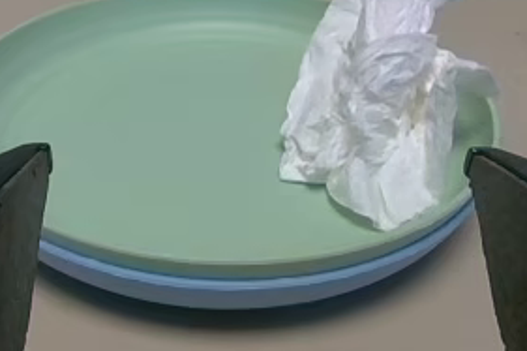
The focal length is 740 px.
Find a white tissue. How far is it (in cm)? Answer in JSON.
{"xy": [370, 115], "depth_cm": 23.9}
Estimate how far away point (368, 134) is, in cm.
23.7
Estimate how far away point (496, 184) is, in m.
0.110
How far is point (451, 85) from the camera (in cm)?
24.5
